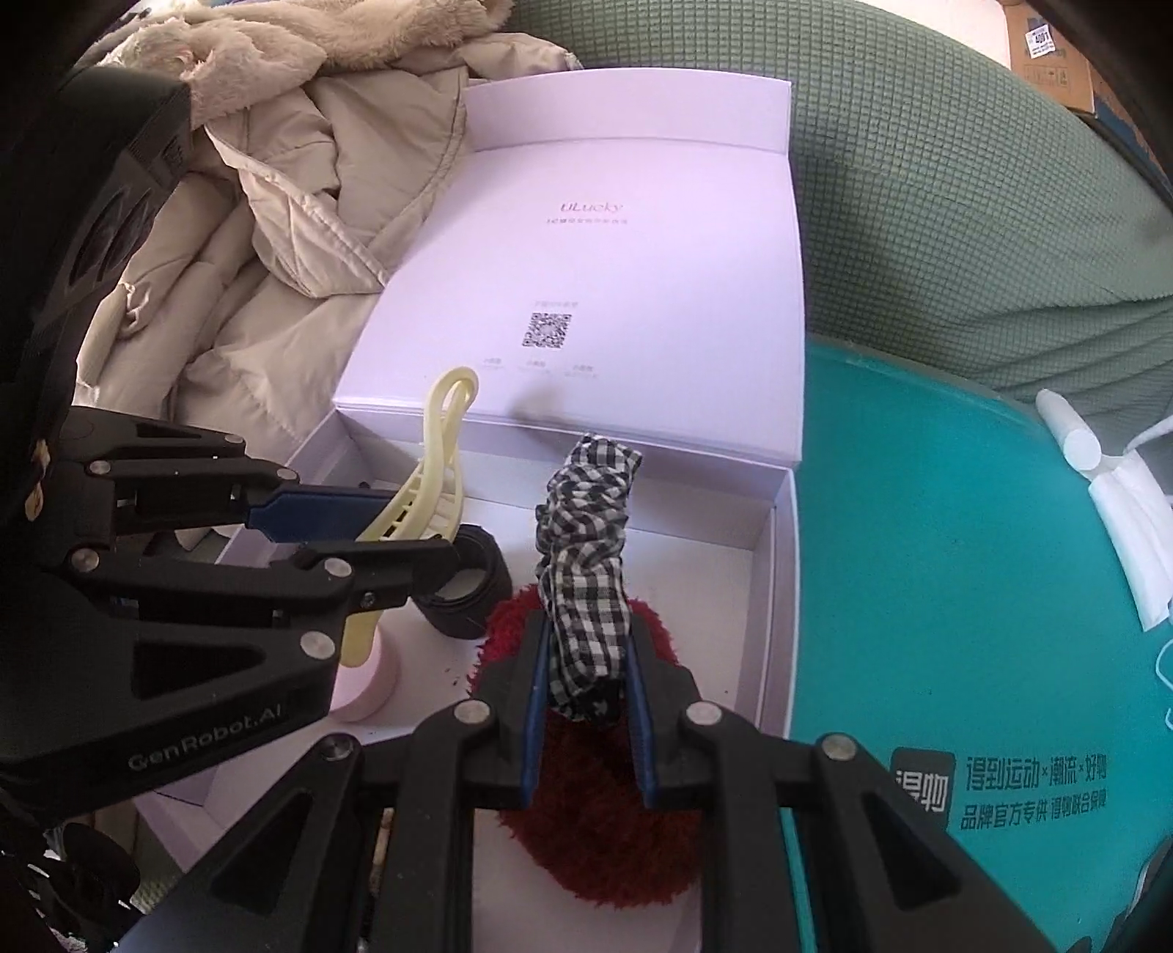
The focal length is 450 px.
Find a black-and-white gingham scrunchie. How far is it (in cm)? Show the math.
Pixel: (584, 511)
Opposite edges: (538, 575), (622, 581)
Size in pixels = √((622 - 538)² + (581 - 575)²) = 84 px
Physical size ≈ 2.3 cm
Depth = focal length × physical size / size in pixels = 450 × 2.3 / 84 = 12.3 cm
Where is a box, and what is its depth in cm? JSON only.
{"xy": [698, 193], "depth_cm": 19.9}
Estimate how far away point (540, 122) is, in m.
0.226
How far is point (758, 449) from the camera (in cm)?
15.9
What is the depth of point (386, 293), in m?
0.220
